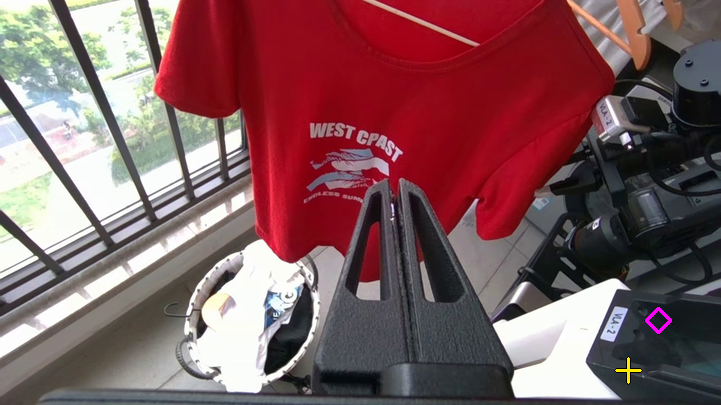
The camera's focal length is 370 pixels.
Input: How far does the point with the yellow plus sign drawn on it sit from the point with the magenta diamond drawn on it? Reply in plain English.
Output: The actual distance between the point with the magenta diamond drawn on it and the point with the yellow plus sign drawn on it is close to 8.1 cm.
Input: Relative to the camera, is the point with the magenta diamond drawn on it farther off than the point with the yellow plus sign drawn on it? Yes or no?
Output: yes
